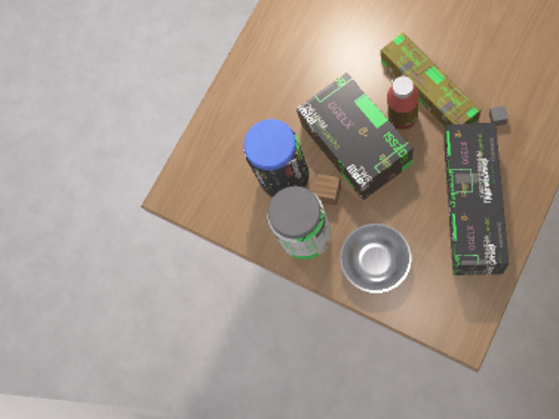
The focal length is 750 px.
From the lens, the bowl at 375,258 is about 1.134 metres away.
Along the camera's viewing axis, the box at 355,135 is 1.127 metres out.
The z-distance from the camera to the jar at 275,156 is 1.052 metres.
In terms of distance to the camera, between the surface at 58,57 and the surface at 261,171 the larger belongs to the surface at 58,57.
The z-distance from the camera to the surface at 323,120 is 1.142 metres.
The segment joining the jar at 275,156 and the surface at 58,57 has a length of 1.361 metres.
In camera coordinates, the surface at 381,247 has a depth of 1.137 metres.
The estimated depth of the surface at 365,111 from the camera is 1.136 metres.
